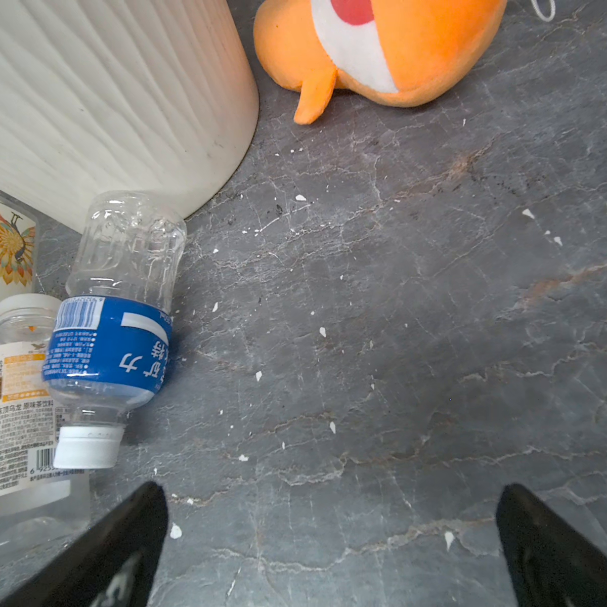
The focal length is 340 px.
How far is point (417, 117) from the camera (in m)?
0.27
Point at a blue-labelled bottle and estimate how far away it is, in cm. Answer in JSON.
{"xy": [107, 355], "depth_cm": 19.0}
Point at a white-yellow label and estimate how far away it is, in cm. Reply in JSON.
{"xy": [2, 270], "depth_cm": 26.3}
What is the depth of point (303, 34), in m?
0.24
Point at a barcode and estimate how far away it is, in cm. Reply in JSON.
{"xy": [80, 310], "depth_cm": 19.4}
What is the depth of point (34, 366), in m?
0.21
